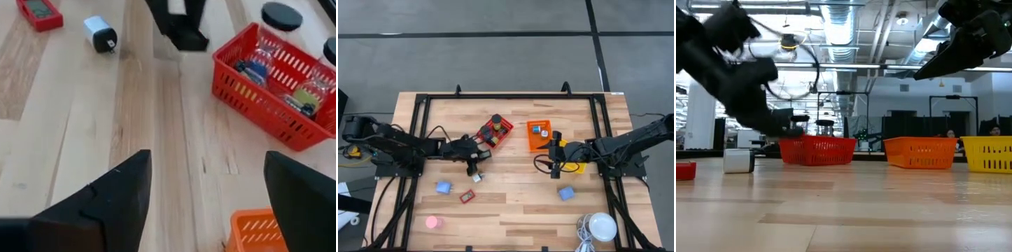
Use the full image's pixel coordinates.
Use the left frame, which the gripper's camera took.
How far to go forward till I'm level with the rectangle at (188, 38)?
0.216 meters
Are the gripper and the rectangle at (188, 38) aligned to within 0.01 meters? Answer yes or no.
no
